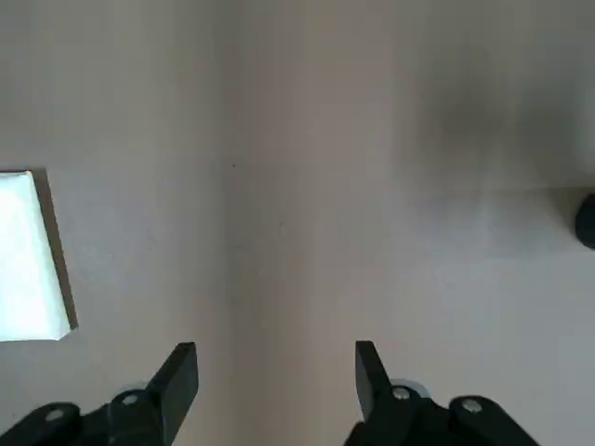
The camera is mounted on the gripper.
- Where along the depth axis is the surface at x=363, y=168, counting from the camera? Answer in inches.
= 19.2
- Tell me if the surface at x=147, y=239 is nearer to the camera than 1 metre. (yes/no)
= Yes
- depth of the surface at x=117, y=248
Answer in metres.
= 0.521
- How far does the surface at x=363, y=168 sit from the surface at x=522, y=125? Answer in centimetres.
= 21.6
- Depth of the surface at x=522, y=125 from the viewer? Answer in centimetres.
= 47.2
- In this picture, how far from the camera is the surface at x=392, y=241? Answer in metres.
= 0.515
